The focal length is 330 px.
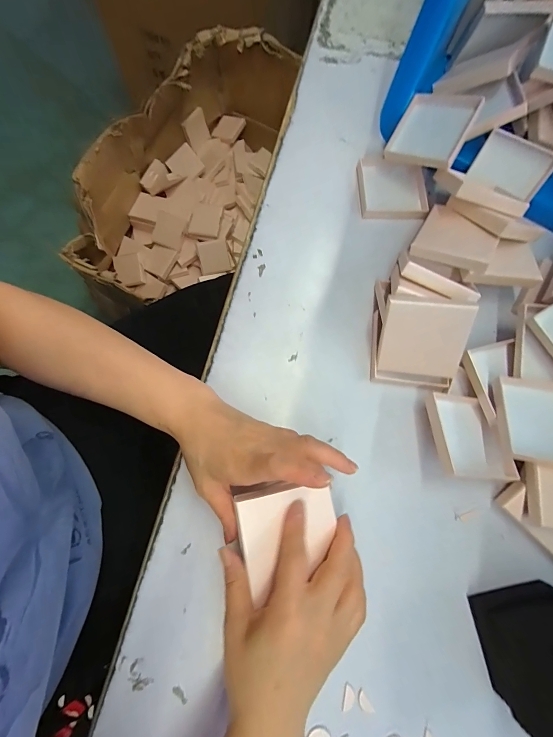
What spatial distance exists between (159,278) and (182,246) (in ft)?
0.338

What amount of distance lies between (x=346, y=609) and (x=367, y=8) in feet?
2.465

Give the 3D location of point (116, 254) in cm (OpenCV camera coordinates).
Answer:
(-41.9, -29.8, 85.6)

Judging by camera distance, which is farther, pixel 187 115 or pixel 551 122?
pixel 187 115

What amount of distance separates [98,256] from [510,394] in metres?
0.763

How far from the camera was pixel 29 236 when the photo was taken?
128.0 centimetres

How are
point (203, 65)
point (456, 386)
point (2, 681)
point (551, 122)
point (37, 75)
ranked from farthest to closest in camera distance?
point (37, 75)
point (203, 65)
point (551, 122)
point (456, 386)
point (2, 681)

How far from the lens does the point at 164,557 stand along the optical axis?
0.289 m

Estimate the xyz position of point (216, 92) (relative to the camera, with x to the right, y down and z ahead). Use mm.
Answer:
(-167, -765, 907)

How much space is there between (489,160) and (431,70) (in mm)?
122

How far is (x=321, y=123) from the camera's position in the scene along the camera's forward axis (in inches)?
16.45

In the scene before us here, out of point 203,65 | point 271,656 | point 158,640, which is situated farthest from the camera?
point 203,65

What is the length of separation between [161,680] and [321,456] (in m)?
0.227

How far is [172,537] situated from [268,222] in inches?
13.50

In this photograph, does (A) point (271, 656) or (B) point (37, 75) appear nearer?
(A) point (271, 656)

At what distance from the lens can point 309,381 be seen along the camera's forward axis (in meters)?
0.341

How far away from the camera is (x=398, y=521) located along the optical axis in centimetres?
31.5

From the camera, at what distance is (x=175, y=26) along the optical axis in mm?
1279

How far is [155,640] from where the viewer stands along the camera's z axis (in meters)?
0.273

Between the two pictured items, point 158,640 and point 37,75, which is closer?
point 158,640

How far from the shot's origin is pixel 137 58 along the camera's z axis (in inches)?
51.50

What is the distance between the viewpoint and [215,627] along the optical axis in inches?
10.83

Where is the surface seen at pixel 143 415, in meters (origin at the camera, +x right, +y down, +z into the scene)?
(-0.112, 0.039, 0.275)
